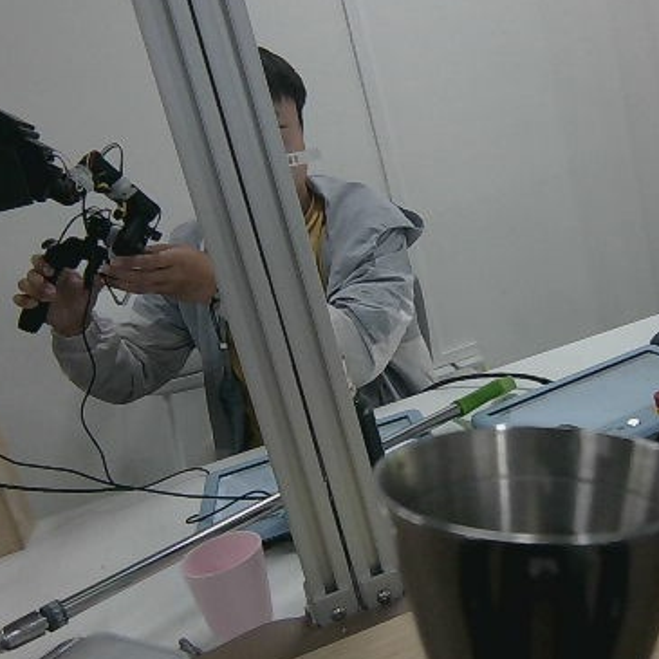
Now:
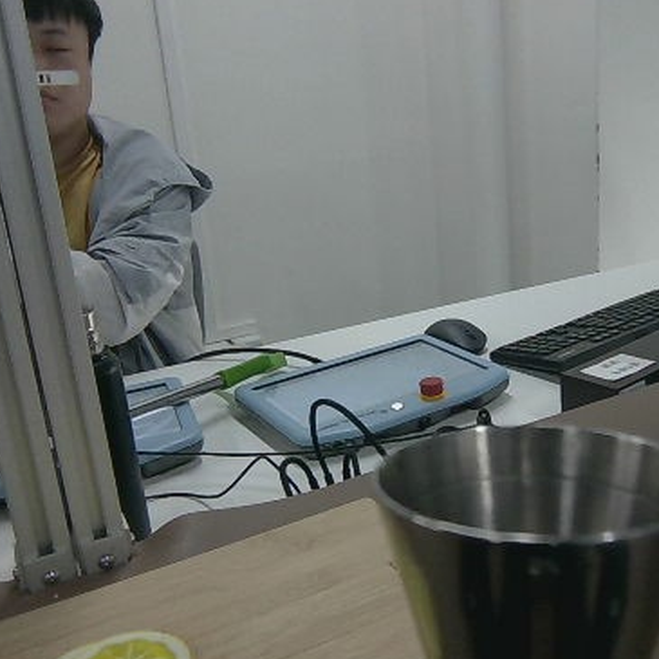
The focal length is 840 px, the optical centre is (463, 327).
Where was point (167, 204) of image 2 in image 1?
[387, 248]
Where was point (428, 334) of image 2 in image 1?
[655, 344]
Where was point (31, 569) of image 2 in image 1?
[320, 606]
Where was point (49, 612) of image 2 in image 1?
[342, 647]
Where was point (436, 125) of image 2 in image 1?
[633, 127]
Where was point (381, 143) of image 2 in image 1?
[580, 154]
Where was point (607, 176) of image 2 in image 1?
out of view
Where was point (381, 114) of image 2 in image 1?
[577, 125]
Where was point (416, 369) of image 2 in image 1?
[647, 381]
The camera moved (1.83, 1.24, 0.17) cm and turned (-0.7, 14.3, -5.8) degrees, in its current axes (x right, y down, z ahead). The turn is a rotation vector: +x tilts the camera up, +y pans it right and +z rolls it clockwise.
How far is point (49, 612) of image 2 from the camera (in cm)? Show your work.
Match in image 1: (342, 647)
Lens distortion: small
Without the rotation = (342, 647) rotated by (0.7, -14.3, 5.8) degrees = (82, 633)
Disparity in x = 82 − 49 = 33 px
Pixels from centre = 82 − 463 = -381 px
Depth = (focal length × move right − pixels from centre × move ahead) / disparity = (840 × 1.83 − (-381) × 0.17) / 33 = (1537.2 − (-64.77)) / 33 = 1601.97 / 33 = 48.5 cm
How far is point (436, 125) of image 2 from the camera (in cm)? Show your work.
Match in image 1: (633, 127)
Lens distortion: small
Without the rotation = (633, 127) rotated by (0.7, -14.3, 5.8) degrees = (441, 128)
Disparity in x = 441 − 436 = 5 px, too small to triangulate
Depth by eye ≈ 278.8 cm
